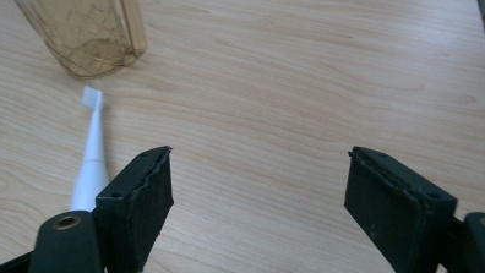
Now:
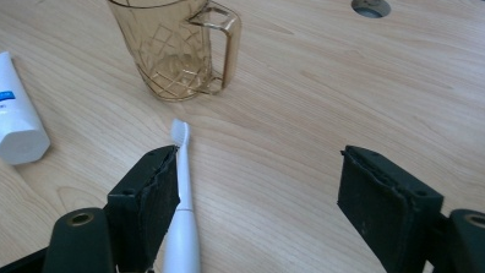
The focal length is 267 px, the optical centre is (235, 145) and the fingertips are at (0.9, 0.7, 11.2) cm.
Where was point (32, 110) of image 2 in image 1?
out of view
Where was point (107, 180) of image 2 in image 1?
[18, 154]
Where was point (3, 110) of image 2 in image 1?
out of view
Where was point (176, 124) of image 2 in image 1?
[88, 90]
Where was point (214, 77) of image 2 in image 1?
[131, 52]
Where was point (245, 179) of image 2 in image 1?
[162, 133]
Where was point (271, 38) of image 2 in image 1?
[188, 18]
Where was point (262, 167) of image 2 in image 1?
[178, 120]
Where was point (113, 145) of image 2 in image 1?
[27, 123]
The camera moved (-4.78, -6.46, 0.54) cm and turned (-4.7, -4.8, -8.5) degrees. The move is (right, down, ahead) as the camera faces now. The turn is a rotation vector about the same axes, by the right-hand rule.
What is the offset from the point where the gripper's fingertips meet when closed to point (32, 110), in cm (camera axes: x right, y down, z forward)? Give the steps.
In image 1: out of view, so can't triangulate
Estimated depth ≈ 23.5 cm
Right of the camera ≈ -18.1 cm
Down from the camera ≈ -3.1 cm
From the fingertips = (right, down, depth) - fingertips = (-18.1, -3.1, 23.5) - (0.9, 0.7, 11.2) = (-19.0, -3.8, 12.3) cm
Between the fingers? no
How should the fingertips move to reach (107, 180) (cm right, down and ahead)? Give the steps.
In image 1: (18, 154)
Lens distortion: small
Without the rotation = (18, 154) rotated by (4.7, 4.8, 8.5) degrees = (54, 103)
Parallax in y = 103 - 180 = -77 px
Pixels from centre = 103 - 145 = -42 px
Depth = (focal length × move down - pixels from centre × move ahead) / parallax = (267 × (-6.46) - (-42) × 0.54) / (-77) = (-1724.82 - (-22.68)) / (-77) = -1702.14 / (-77) = 22.1 cm
Right of the camera = (x - centre x) × depth / focal length = (107 - 235) × 22.1 / 267 = -10.6 cm
Down from the camera = (y - centre y) × depth / focal length = (180 - 145) × 22.1 / 267 = 2.9 cm
From the fingertips = (right, down, depth) - fingertips = (-10.6, 2.9, 22.1) - (0.9, 0.7, 11.2) = (-11.5, 2.2, 10.9) cm
Between the fingers? no
